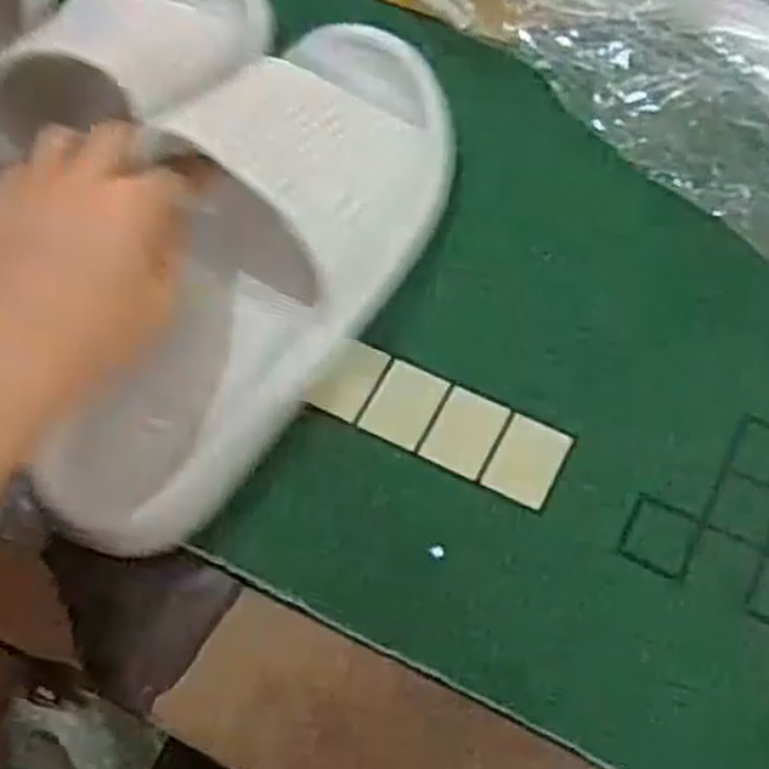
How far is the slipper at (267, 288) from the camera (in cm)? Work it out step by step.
Opposite edges: (412, 45), (48, 514)
Actual span across the view ≈ 26.6 cm
Apparent span = √((412 - 48)² + (514 - 45)²) = 594 px
Focal length ≈ 910 px
Depth = focal length × actual span / apparent span = 910 × 26.6 / 594 = 40.8 cm
